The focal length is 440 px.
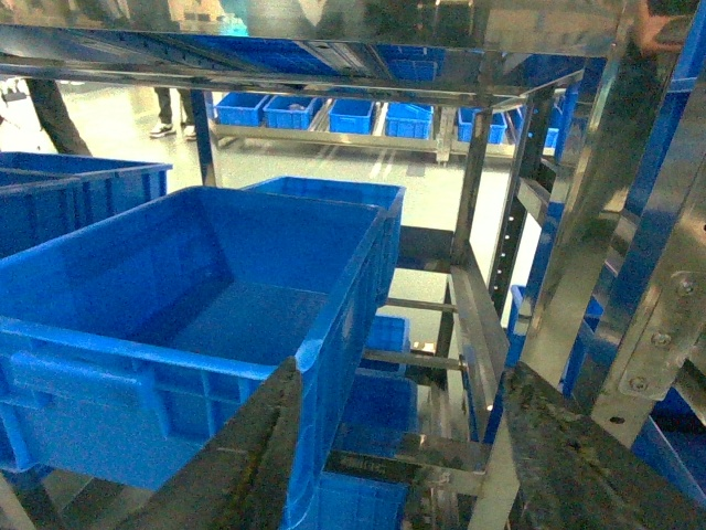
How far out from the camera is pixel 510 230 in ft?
3.385

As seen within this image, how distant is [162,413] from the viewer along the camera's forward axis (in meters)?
0.321

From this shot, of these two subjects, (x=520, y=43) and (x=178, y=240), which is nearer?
(x=520, y=43)

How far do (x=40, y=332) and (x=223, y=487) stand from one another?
1.075ft

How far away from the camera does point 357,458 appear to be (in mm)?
455

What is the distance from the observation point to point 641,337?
1.214ft

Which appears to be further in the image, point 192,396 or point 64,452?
point 64,452

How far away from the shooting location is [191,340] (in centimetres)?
60.8

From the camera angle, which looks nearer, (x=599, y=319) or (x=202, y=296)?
(x=599, y=319)

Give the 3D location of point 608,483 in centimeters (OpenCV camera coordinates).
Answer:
(3.8, 3.2, 6.7)

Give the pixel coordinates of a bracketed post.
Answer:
(618,221)

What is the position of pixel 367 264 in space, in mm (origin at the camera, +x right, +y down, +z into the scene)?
(9, -14, 523)

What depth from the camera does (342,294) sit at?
406 mm

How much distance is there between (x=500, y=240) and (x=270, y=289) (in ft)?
1.913

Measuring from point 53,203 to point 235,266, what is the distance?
1.237 feet

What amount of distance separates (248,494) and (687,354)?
42.4cm

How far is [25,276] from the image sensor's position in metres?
0.433

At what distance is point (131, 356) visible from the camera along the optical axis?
29.9cm
